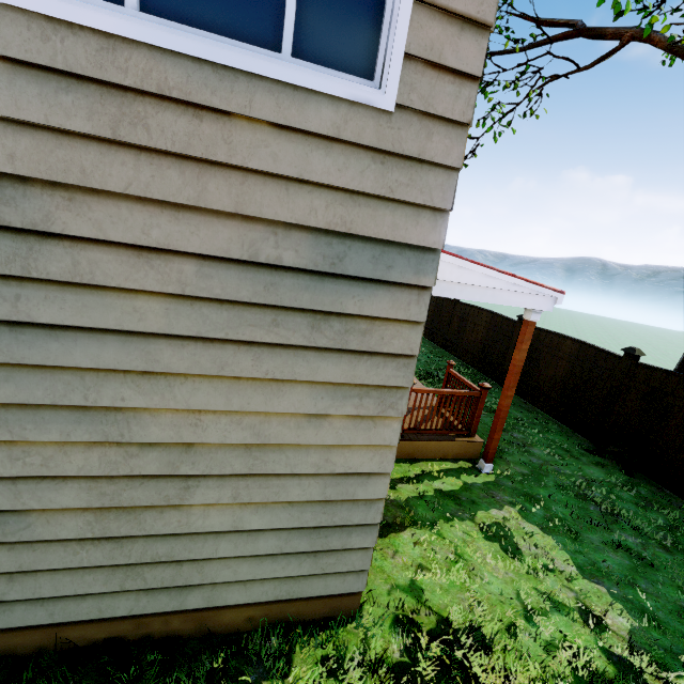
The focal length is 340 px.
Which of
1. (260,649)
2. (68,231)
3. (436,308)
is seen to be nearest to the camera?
(68,231)

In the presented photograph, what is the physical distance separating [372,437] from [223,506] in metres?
1.20

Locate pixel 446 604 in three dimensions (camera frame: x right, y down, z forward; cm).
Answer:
(105, 265, 346)

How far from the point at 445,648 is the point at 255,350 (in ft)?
10.3

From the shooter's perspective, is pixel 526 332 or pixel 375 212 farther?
pixel 526 332

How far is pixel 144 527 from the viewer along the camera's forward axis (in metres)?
2.41

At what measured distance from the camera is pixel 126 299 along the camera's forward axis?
6.48ft

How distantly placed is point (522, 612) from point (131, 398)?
420 cm

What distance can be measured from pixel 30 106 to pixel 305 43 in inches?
54.9

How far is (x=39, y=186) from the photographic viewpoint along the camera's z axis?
5.70ft

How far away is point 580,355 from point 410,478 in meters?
5.60

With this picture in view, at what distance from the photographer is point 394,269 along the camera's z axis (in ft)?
7.44

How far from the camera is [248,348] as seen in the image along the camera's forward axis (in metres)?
2.21

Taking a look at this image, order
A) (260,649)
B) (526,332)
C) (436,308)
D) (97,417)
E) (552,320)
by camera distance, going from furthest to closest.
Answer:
(552,320)
(436,308)
(526,332)
(260,649)
(97,417)

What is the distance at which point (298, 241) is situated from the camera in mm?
2086

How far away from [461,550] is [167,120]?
195 inches

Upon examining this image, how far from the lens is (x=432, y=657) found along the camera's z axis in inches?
114

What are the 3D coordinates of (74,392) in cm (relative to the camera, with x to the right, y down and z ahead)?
(-161, 30, 205)

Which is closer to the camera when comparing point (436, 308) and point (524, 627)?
point (524, 627)

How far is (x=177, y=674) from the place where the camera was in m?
2.57

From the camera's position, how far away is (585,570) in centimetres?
416

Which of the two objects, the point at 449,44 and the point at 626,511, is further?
the point at 626,511

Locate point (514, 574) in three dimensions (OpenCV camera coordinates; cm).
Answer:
(199, 267, 394)
